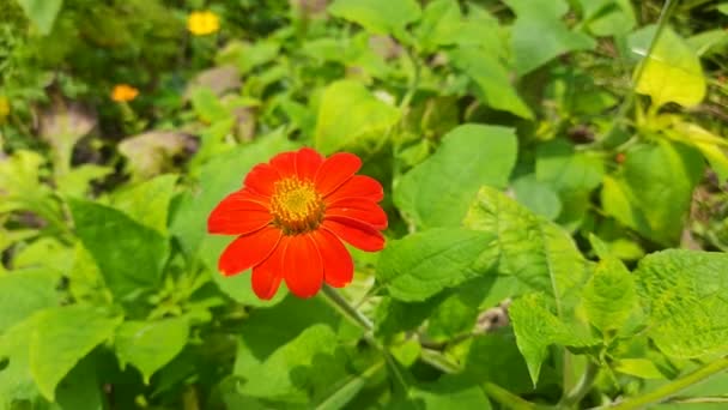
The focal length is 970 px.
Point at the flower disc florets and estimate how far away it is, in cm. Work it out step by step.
Location: (296, 206)
Edge pixels: (286, 179), (307, 231)
Span in pixels = √((307 − 286)² + (231 − 179)²) = 56 px
Real span ≈ 2.0 cm
Distance = focal length × real span ÷ span in pixels = 970 × 2.0 ÷ 56 = 34.6 cm
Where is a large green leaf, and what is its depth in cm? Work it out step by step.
Location: (528, 252)
Edge pixels: (475, 198), (577, 302)
Span in pixels = √((577 − 475)² + (302 − 198)²) = 146 px
Real span ≈ 5.8 cm
Distance = focal length × real span ÷ span in pixels = 970 × 5.8 ÷ 146 = 38.5 cm
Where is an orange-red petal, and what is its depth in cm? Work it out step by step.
Location: (248, 251)
Edge pixels: (218, 269), (280, 231)
Span in pixels = √((280 − 218)² + (269 − 231)²) = 73 px
Real span ≈ 2.4 cm
Distance = focal length × real span ÷ span in pixels = 970 × 2.4 ÷ 73 = 31.9 cm
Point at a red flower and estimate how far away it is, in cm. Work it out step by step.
Location: (301, 222)
Edge pixels: (219, 260), (382, 191)
Span in pixels = √((382 − 219)² + (260 − 191)²) = 177 px
Real span ≈ 6.1 cm
Distance = focal length × real span ÷ span in pixels = 970 × 6.1 ÷ 177 = 33.4 cm
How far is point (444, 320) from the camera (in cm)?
39.5
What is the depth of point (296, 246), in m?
0.331
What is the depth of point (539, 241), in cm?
38.9
